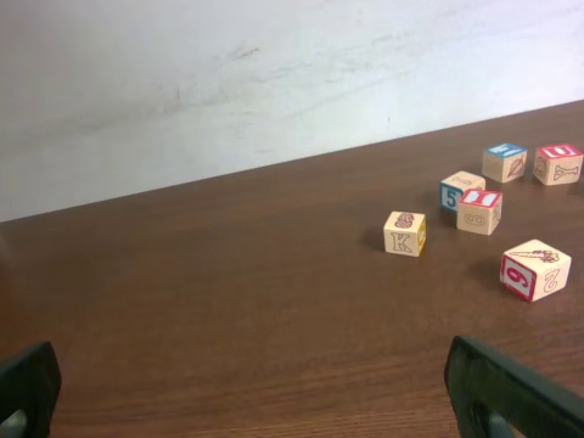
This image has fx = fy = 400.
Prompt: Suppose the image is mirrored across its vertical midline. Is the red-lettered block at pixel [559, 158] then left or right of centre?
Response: left

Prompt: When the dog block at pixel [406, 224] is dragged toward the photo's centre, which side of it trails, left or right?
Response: right

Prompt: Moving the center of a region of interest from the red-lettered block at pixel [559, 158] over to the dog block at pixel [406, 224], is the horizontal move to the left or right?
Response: left

